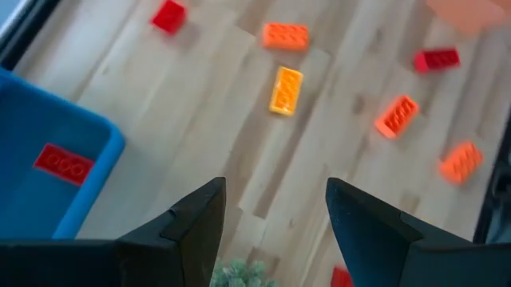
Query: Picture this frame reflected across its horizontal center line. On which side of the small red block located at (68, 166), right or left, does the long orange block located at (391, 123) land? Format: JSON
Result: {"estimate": "right"}
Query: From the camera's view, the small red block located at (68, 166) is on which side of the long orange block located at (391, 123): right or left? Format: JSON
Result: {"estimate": "left"}
